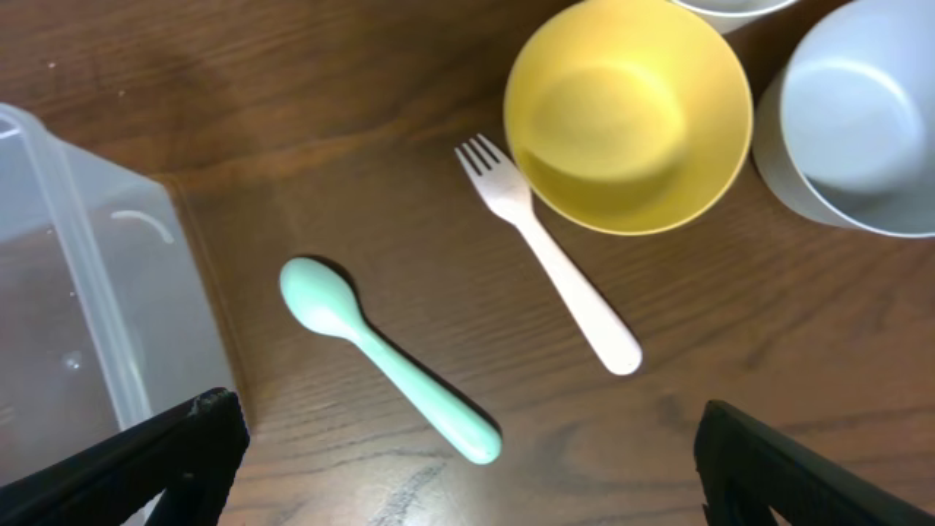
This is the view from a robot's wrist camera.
If the yellow cup slid sideways at a constant speed, which way, left or right, would get it out of the photo sooner? right
Which half of a non-mirrored copy of this photo contains the yellow cup, right or left? right
